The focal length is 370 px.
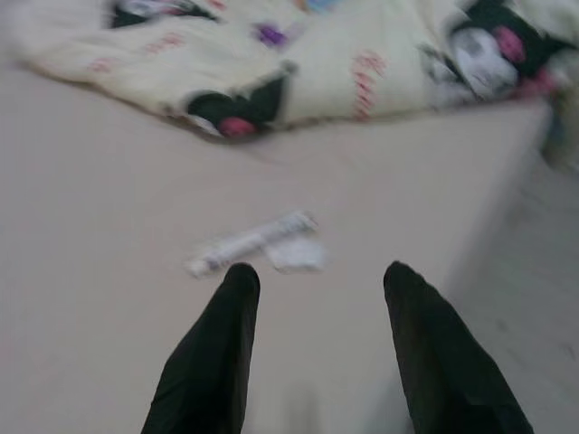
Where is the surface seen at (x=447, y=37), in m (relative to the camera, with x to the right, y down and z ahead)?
(0.217, -0.249, 0.511)

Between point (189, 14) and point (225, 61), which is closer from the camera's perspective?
point (225, 61)

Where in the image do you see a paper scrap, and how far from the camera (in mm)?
(295, 255), 406 mm

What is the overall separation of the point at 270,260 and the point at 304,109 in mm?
221

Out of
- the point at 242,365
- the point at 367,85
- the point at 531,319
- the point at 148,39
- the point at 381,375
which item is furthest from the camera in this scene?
the point at 531,319

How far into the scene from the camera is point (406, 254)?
406 mm

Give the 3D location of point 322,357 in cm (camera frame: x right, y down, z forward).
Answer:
(2.8, 13.4, 34.5)

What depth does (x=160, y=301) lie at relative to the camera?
0.385 m

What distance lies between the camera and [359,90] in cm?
50.1

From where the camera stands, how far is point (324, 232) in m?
0.426

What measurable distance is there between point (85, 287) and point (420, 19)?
566 millimetres

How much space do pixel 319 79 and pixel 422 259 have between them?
0.268 meters

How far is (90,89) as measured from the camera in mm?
622

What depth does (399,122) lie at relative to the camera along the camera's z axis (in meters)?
0.530

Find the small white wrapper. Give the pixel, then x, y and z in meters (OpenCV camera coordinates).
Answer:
(249, 244), at (-0.048, 0.033, 0.408)

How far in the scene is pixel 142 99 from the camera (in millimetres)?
554

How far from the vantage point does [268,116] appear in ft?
1.615

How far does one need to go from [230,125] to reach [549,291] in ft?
2.724

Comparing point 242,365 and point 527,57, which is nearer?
point 242,365
